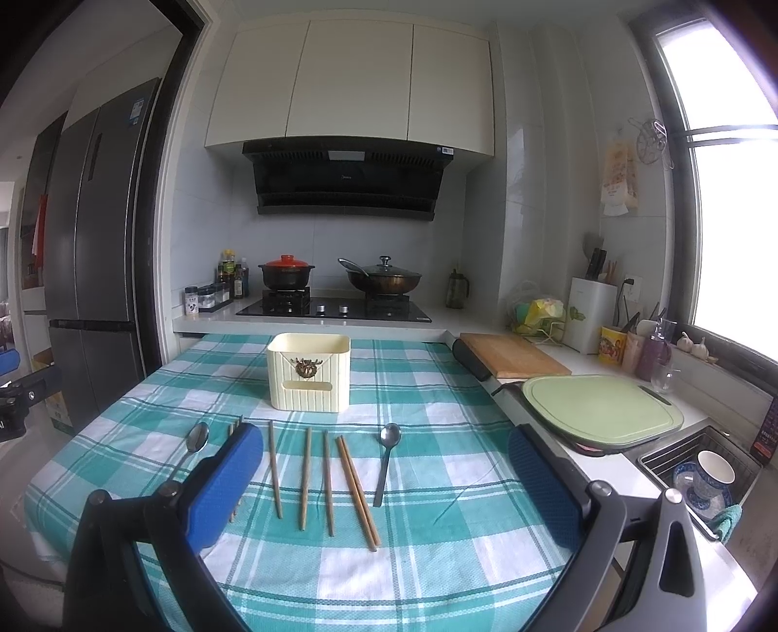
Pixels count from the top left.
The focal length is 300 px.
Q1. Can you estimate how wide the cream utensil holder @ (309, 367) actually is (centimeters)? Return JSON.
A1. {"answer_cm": 15.7}

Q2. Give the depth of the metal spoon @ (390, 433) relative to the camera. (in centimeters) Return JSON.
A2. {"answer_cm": 49.2}

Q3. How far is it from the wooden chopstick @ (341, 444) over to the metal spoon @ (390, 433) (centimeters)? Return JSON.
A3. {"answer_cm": 8.5}

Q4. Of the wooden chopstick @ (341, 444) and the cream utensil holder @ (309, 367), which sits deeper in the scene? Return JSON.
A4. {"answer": "cream utensil holder"}

